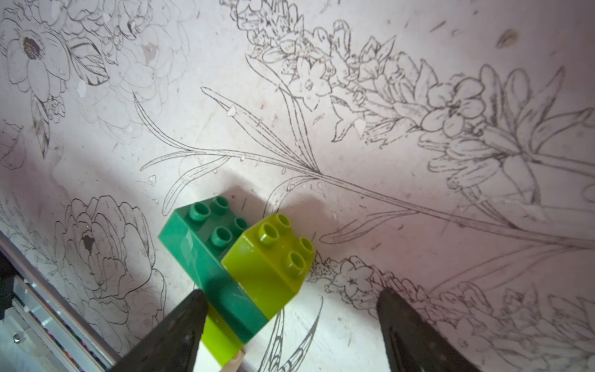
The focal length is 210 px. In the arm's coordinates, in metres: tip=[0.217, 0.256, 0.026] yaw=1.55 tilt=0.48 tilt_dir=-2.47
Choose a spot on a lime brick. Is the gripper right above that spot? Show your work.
Lime brick: pixel (267, 260)
Spot straight below the gripper: (305, 277)
Error right in the picture ≈ -0.007 m
Error up in the picture ≈ 0.022 m
Picture right, in the arm's axes = (cos(yaw), sin(yaw)) = (cos(1.55), sin(1.55)) = (0.021, 1.000)
Picture up, in the arm's axes = (-sin(yaw), cos(yaw)) = (-1.000, 0.021)
Move = error right × picture right + error up × picture up = -0.007 × (0.021, 1.000) + 0.022 × (-1.000, 0.021) = (-0.022, -0.007) m
Goal = tip + move = (0.217, 0.256) + (-0.022, -0.007) = (0.195, 0.249) m
Distance to move = √((-0.022)² + (-0.007)²) = 0.023 m
Lined up (within 0.02 m)? 0.023 ≥ 0.02, so no
